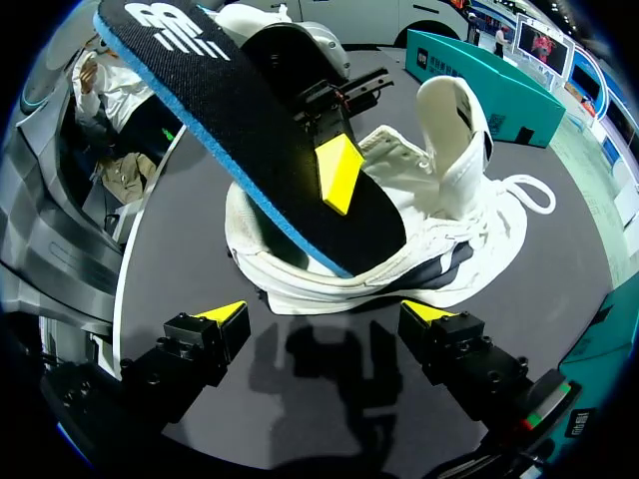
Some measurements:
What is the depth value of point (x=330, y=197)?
Its depth is about 10.3 centimetres.
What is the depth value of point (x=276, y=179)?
Its depth is about 8.6 centimetres.
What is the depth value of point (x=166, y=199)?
Its depth is about 29.1 centimetres.
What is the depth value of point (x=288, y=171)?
Its depth is about 9.3 centimetres.
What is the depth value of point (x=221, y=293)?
Its depth is about 20.1 centimetres.
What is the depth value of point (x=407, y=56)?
Its depth is about 41.3 centimetres.
